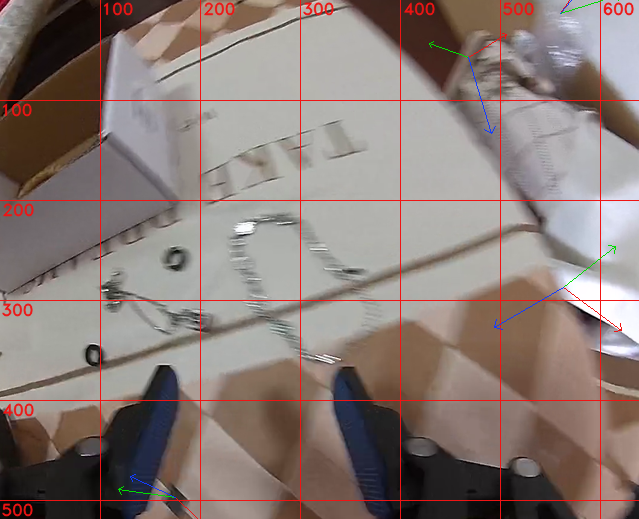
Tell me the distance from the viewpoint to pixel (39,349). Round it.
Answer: 20 cm
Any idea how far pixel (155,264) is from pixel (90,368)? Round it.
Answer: 8 cm
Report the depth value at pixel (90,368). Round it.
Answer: 19 cm
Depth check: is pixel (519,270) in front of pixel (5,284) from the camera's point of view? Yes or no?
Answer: yes
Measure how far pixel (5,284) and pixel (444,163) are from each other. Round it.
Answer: 32 cm
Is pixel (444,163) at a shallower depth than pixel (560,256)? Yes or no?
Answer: yes
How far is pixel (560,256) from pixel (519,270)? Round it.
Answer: 38 cm
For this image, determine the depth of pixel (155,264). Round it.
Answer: 20 cm
